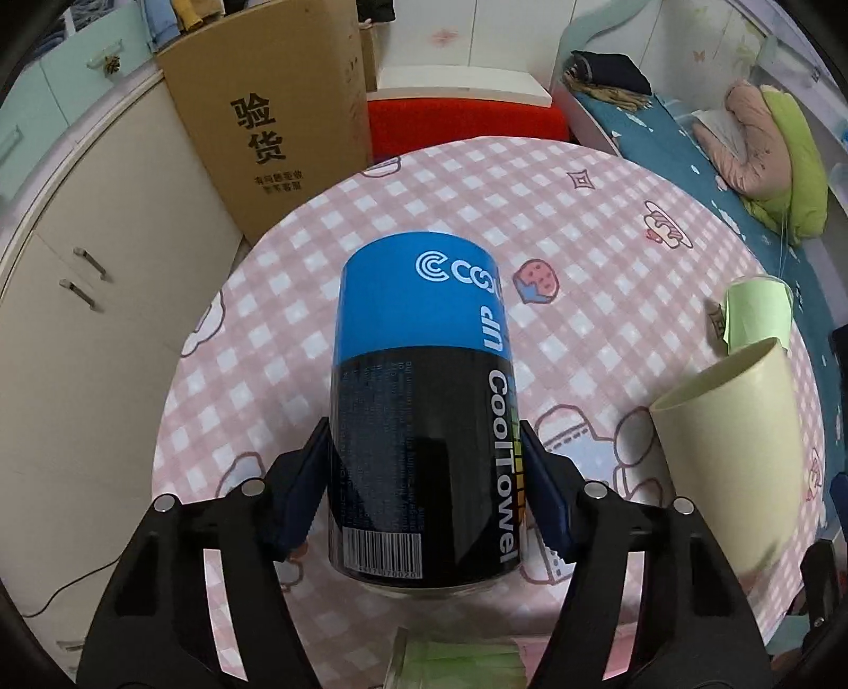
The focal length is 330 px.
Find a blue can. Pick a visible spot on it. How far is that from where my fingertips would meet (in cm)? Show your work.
Where the fingertips would meet: pixel (424, 426), depth ≈ 13.1 cm
Blue can: pixel (425, 494), depth ≈ 7.4 cm
Forward = object depth − fingertip depth = 7.4 − 13.1 = -5.7 cm
Right of the fingertips ≈ 0.0 cm
Down from the fingertips ≈ 0.3 cm
Total distance = √(forward² + right² + down²) = √((-5.7)² + 0.0² + 0.3²) = 5.7 cm
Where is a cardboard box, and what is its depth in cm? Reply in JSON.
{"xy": [266, 87], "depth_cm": 50.1}
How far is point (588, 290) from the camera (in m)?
0.172
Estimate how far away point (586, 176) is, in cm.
21.7
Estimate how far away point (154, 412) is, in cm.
56.2
